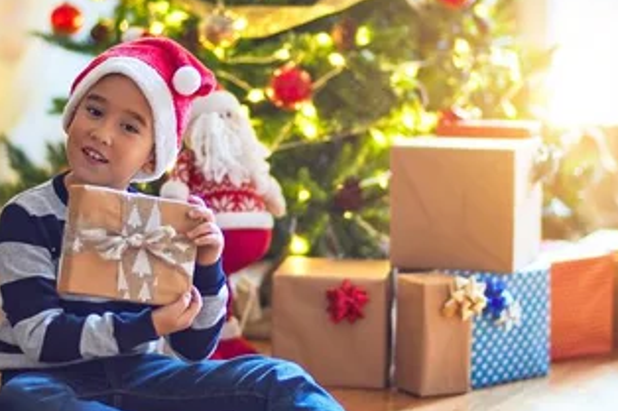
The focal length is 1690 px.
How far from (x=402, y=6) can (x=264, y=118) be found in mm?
436

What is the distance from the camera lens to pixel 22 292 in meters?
2.49

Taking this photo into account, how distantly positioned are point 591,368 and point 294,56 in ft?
2.85

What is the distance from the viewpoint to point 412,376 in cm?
303

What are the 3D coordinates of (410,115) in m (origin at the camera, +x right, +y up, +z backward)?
(0.22, 0.19, -3.62)

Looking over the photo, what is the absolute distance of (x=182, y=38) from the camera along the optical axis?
347 cm

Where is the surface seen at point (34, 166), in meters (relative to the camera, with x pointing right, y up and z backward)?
(-0.62, 0.09, -3.78)

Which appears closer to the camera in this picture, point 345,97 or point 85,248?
point 85,248

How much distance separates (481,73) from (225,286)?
52.7 inches

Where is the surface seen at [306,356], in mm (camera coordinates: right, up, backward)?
(-5, -279, -3101)

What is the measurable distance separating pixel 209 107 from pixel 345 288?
16.0 inches

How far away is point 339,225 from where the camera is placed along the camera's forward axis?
11.8 ft

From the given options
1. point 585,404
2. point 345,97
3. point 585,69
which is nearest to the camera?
point 585,404

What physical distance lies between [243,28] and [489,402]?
0.94m

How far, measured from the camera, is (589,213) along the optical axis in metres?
3.98

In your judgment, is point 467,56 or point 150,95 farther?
point 467,56

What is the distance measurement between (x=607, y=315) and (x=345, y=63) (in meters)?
0.74

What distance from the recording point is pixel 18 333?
2505 mm

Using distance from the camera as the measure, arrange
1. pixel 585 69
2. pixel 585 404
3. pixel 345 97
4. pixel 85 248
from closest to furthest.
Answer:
1. pixel 85 248
2. pixel 585 404
3. pixel 345 97
4. pixel 585 69

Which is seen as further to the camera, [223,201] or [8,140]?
[8,140]

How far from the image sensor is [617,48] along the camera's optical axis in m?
4.76

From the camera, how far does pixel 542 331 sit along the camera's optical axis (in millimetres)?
3190

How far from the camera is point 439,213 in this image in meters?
3.11
